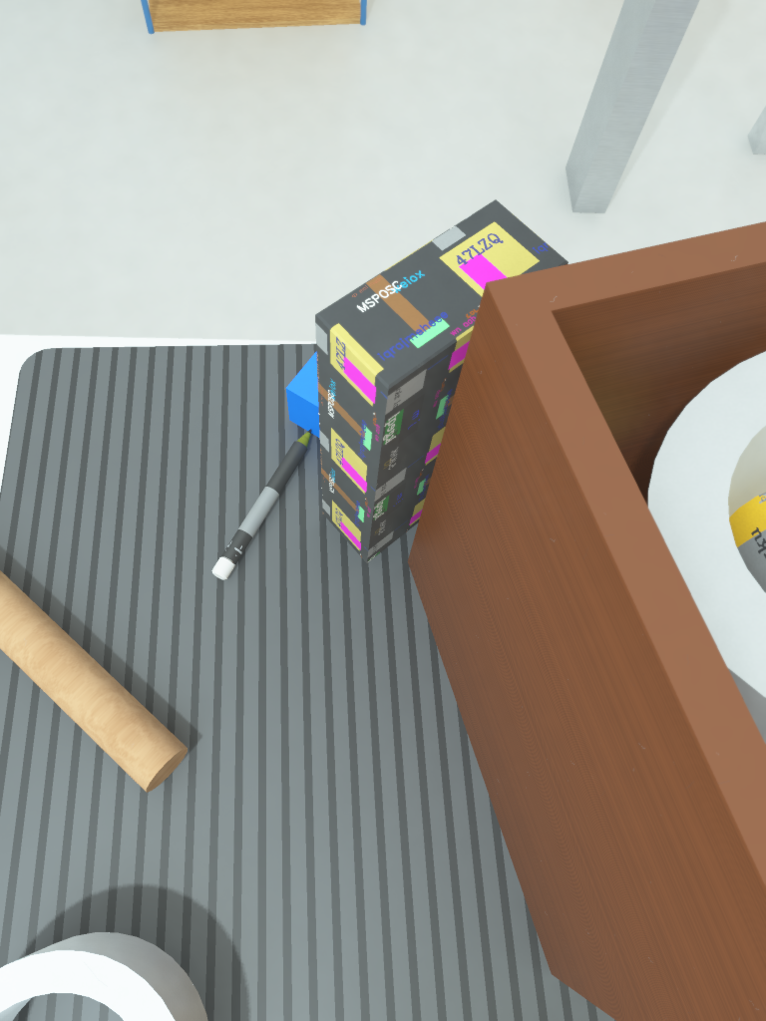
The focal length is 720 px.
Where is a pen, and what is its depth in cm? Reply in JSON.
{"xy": [261, 508], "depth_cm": 38.6}
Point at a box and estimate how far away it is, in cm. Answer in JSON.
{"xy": [405, 371], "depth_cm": 23.2}
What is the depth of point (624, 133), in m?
1.397
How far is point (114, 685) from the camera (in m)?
0.335
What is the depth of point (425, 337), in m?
0.238
